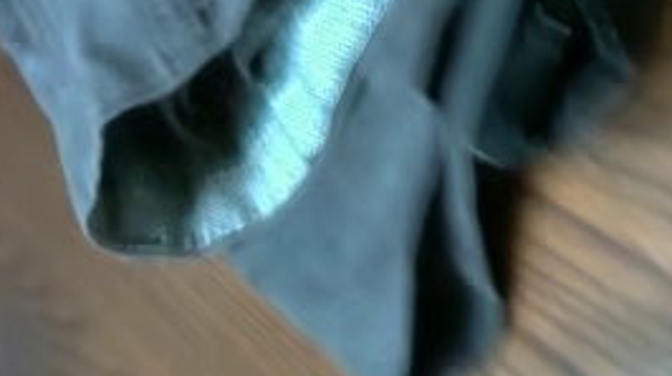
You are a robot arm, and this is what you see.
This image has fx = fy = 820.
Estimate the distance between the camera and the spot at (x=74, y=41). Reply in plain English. Roughly 20.1 cm from the viewpoint.
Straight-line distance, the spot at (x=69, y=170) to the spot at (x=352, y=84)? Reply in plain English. About 7.9 cm, straight-line.
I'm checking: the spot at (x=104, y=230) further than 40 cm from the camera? nope
